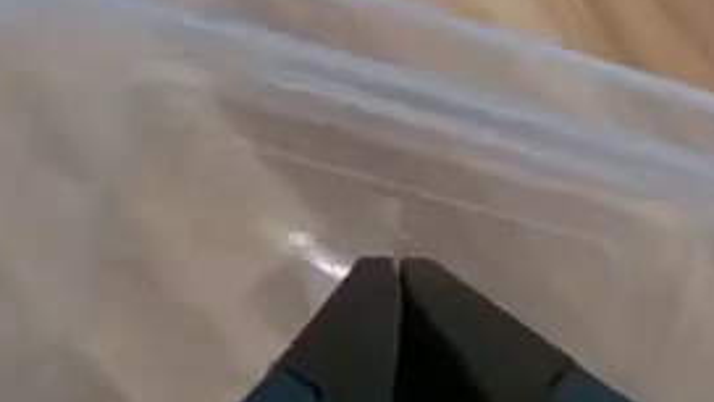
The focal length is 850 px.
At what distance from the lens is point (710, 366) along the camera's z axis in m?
0.31

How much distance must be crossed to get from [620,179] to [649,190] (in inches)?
0.43

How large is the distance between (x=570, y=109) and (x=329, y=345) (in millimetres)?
228

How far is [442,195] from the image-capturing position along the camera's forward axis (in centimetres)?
29.0

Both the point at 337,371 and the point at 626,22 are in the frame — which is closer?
the point at 337,371

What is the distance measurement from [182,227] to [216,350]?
0.142 feet

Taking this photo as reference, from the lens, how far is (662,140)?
11.63 inches

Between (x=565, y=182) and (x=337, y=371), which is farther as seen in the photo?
(x=565, y=182)

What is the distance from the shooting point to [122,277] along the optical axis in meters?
0.28

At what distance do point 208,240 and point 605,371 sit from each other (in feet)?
0.47

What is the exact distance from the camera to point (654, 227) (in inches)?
11.79

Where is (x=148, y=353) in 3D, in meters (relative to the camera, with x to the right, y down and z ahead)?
(-0.070, 0.050, 0.286)

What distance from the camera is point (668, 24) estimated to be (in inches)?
11.43

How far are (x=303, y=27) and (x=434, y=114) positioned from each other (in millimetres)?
52

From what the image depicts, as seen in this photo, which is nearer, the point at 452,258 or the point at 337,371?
the point at 337,371

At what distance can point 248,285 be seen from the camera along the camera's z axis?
0.941ft

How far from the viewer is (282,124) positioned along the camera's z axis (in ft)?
0.92

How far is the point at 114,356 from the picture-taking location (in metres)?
0.28

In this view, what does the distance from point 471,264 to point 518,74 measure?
66 millimetres

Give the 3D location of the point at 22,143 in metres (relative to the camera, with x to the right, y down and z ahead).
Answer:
(-0.109, -0.019, 0.272)

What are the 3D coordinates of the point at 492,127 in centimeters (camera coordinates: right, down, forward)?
(4.5, -2.5, 28.8)
